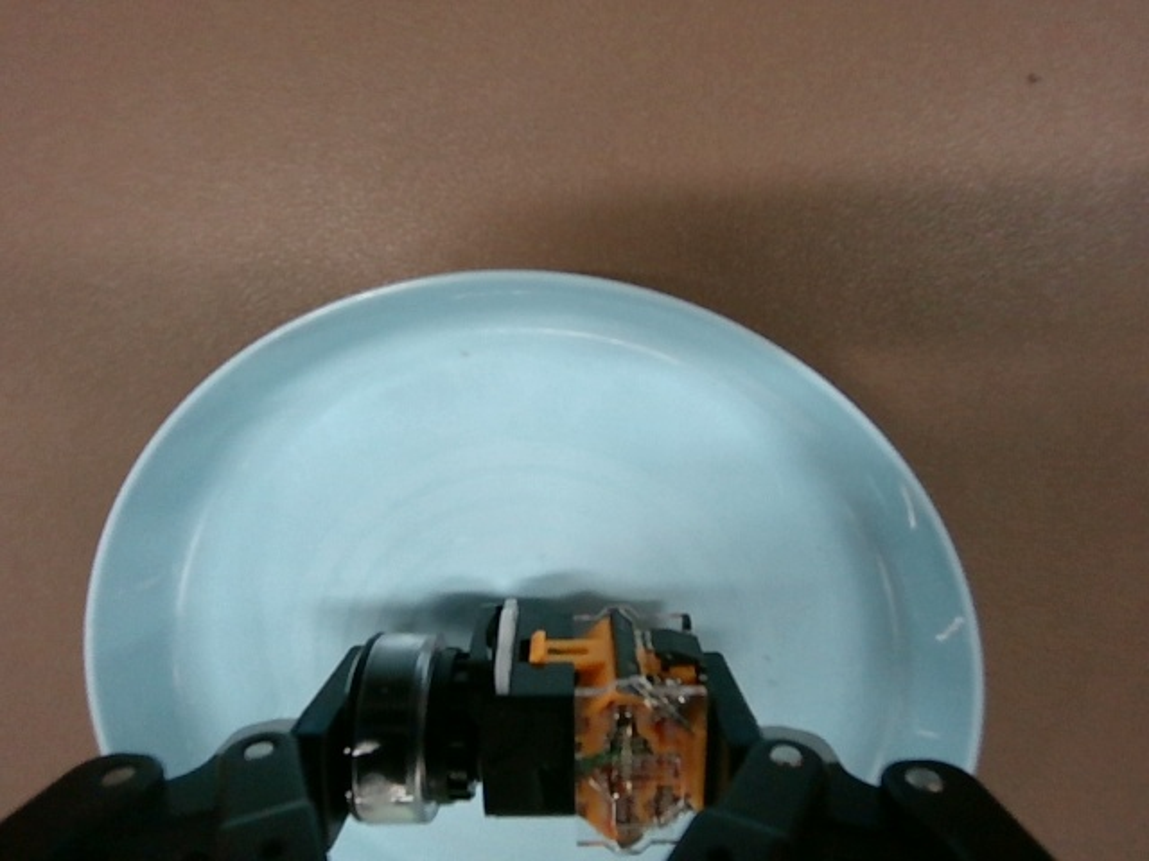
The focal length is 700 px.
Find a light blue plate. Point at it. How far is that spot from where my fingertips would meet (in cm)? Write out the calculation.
Where the fingertips would meet: pixel (536, 700), depth ~ 16.4 cm
Light blue plate: pixel (444, 443), depth ~ 14.4 cm
Ahead = object depth - fingertip depth = 14.4 - 16.4 = -2.0 cm
Right of the fingertips ~ -1.8 cm
Down from the fingertips ~ -6.1 cm
Total distance = sqrt(ahead**2 + right**2 + down**2) = sqrt((-2.0)**2 + (-1.8)**2 + (-6.1)**2) = 6.7 cm
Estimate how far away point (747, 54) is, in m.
0.13
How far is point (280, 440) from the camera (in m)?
0.14
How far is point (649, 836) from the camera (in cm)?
12.8
